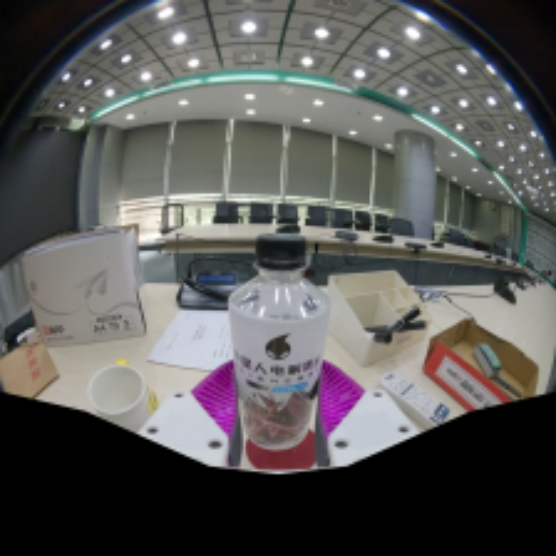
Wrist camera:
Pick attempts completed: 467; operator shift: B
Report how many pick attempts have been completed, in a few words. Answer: 467 pick attempts
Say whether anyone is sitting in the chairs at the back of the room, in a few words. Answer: No, the chairs are empty.
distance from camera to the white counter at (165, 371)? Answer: About 0.30 m.
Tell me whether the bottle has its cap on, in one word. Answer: Yes
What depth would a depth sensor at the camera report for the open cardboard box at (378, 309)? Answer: About 0.44 m.
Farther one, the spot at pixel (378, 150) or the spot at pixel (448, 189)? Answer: The spot at pixel (448, 189).
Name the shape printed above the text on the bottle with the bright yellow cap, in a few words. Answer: The cap is black, not yellow; a dark drop-like shape.
